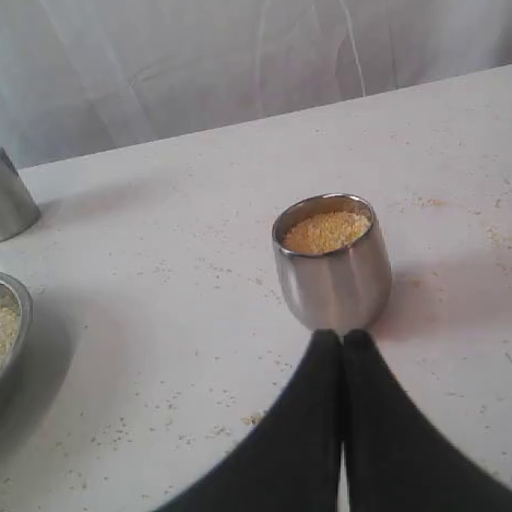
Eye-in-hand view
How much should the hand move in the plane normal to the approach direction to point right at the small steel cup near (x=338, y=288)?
Right 0.1 centimetres, down 7.4 centimetres.
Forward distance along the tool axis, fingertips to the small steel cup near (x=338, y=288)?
18.3 centimetres.
